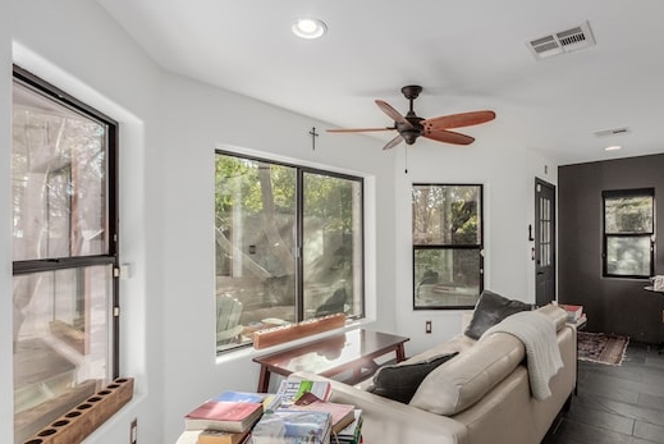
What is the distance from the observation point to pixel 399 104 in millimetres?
3101

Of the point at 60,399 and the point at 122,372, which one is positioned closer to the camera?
the point at 60,399

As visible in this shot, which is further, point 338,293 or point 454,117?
point 338,293

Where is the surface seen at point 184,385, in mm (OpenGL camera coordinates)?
(-973, -1096, -2622)

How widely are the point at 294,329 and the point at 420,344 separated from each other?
181 cm

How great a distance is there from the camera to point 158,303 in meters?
2.47

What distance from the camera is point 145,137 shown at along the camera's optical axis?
236 cm

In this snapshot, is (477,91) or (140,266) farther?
(477,91)

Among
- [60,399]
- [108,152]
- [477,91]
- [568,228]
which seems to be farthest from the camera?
[568,228]

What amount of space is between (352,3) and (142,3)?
3.16 feet

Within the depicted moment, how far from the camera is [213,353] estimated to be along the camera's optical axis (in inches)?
111

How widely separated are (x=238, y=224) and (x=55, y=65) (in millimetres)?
1669

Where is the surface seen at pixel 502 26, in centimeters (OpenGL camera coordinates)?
(86, 99, -192)

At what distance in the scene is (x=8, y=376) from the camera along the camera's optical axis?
1.35 meters

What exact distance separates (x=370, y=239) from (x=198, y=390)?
7.49 feet

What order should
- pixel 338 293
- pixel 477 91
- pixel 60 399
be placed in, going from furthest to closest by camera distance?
1. pixel 338 293
2. pixel 477 91
3. pixel 60 399

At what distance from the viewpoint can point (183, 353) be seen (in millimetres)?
2625

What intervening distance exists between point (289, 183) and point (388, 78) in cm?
136

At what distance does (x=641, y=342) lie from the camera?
4.64 metres

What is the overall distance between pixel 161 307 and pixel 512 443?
2155 mm

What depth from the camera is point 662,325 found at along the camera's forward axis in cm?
452

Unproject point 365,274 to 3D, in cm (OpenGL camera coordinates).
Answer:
(38, -59, -428)

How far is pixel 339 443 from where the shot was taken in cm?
138
